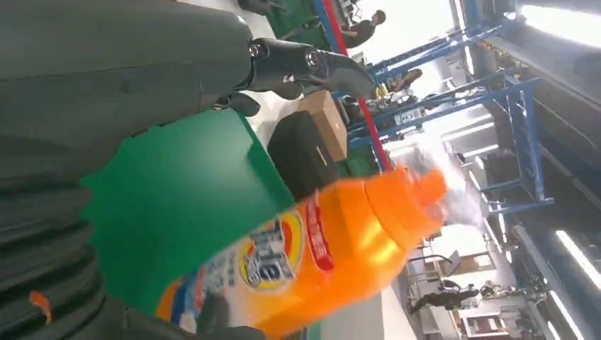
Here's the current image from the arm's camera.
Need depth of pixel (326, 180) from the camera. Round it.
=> 3 feet
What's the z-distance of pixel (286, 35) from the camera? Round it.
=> 7 feet
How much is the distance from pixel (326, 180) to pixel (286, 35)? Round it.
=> 5 feet
